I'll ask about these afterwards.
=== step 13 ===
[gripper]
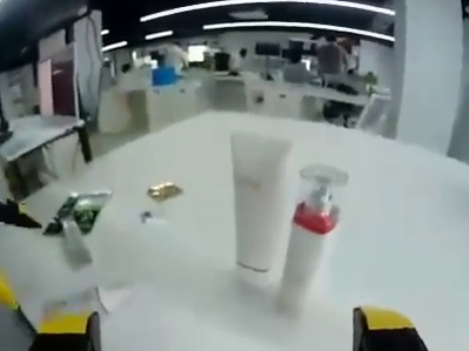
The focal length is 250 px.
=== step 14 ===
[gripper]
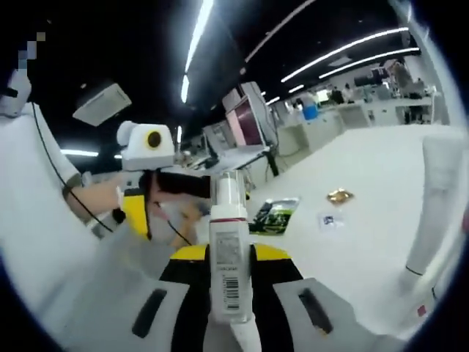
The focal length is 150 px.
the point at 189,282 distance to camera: 0.2 ft
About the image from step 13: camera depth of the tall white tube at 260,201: 0.8 ft
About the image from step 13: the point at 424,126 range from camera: 7.0 ft
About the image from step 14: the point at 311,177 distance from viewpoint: 1.7 ft
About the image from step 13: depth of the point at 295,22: 13.2 ft
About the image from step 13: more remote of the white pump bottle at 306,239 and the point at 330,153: The point at 330,153
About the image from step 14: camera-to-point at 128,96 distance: 6.5 ft
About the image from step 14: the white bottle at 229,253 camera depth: 0.3 ft
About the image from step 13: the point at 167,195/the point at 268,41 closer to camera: The point at 167,195
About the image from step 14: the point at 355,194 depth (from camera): 1.0 ft
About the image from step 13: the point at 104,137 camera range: 11.3 ft
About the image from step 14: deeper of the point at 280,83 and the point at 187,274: The point at 280,83
